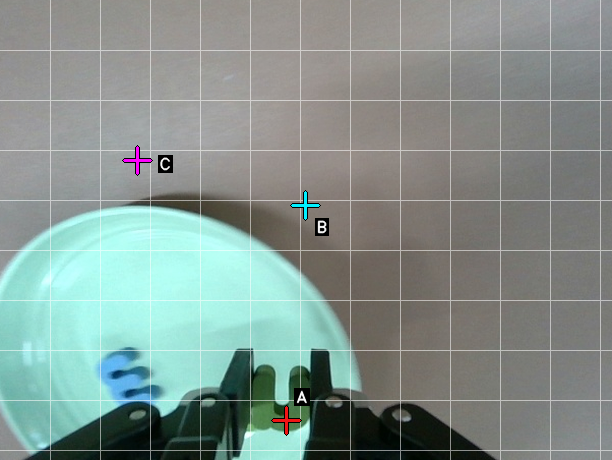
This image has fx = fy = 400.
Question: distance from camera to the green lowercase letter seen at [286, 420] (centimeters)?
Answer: Close to 14.9 cm.

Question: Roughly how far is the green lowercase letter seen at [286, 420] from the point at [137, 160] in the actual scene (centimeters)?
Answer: Estimated: 14.2 cm.

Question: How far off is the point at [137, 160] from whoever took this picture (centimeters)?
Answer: Around 19.9 cm.

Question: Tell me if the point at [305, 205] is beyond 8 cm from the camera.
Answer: Yes.

